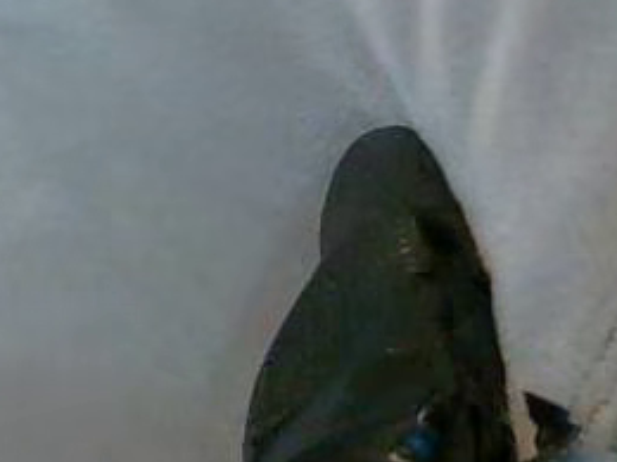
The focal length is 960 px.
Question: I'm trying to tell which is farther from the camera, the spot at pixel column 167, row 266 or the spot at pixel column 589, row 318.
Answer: Of the pair the spot at pixel column 167, row 266 and the spot at pixel column 589, row 318, the one farther out is the spot at pixel column 167, row 266.

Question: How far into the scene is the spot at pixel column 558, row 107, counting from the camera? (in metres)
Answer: The spot at pixel column 558, row 107 has a depth from the camera of 0.079 meters.

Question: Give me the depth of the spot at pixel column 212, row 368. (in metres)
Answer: In camera coordinates, the spot at pixel column 212, row 368 has a depth of 0.096 meters.

